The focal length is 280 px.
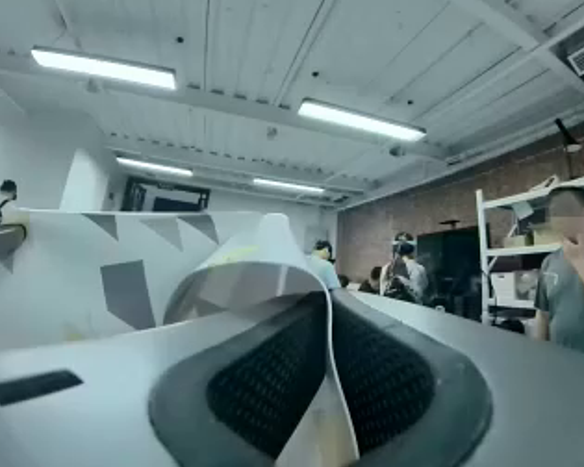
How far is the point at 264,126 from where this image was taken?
318.7 centimetres

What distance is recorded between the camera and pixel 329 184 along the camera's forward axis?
4852 millimetres

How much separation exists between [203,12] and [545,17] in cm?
236.4

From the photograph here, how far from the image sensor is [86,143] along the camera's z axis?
334.8 cm

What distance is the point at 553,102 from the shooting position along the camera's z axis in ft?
5.956

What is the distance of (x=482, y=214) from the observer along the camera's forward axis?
2.128 metres

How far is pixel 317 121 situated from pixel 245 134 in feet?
3.764

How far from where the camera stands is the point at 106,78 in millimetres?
2143

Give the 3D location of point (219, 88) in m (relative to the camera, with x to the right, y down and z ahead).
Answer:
(-0.733, -1.354, 2.405)

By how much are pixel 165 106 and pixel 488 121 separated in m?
3.701

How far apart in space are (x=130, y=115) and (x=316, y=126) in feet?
7.967

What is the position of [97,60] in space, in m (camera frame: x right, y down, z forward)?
(-1.375, -1.066, 1.471)

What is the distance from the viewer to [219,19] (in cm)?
152.5

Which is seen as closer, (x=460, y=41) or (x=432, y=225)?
(x=460, y=41)

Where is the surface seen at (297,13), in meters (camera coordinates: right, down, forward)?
(0.002, -1.383, 1.416)

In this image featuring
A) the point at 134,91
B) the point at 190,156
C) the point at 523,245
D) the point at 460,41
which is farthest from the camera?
the point at 190,156

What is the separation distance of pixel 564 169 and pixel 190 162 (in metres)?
4.807

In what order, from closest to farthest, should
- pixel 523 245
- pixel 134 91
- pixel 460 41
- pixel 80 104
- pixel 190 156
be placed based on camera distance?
pixel 460 41, pixel 523 245, pixel 134 91, pixel 80 104, pixel 190 156

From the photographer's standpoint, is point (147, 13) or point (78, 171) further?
point (78, 171)

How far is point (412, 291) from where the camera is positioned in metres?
2.227

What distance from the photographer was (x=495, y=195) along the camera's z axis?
101.20 inches

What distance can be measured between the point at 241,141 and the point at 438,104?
2602 millimetres

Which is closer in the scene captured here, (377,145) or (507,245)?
(507,245)
